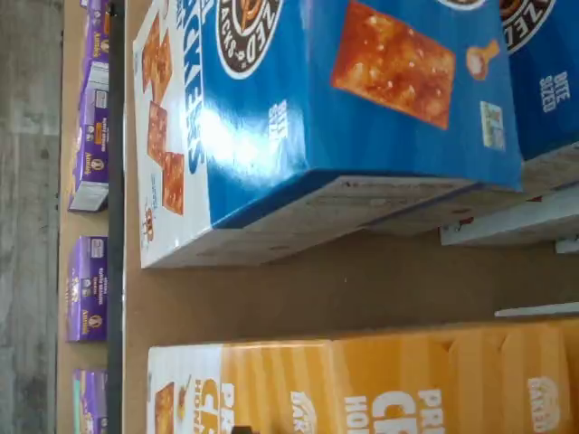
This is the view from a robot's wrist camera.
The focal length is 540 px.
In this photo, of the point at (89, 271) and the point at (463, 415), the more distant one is the point at (89, 271).
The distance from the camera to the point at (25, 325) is 92.5 centimetres.
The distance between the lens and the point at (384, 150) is 13.6 centimetres.
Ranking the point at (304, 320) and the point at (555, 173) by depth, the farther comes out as the point at (304, 320).
